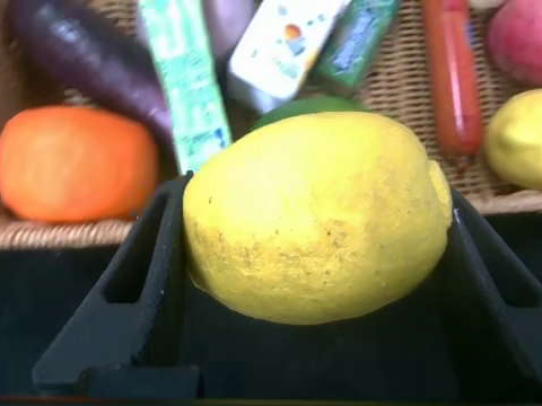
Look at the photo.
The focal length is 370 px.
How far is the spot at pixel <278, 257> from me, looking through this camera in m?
0.08 metres
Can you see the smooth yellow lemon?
Yes
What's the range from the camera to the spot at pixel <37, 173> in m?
0.16 metres
